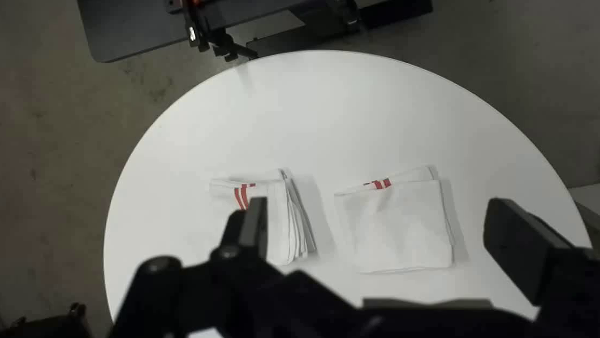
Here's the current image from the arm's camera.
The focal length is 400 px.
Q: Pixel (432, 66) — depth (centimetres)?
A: 135.4 centimetres.
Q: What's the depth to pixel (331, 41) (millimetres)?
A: 1418 millimetres.
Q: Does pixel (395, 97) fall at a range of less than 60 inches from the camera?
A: Yep.
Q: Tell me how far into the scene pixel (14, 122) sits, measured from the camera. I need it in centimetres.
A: 182.3 centimetres.
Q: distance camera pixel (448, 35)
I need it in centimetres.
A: 132.2 centimetres.
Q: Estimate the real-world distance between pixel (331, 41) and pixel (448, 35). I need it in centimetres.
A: 39.5 centimetres.
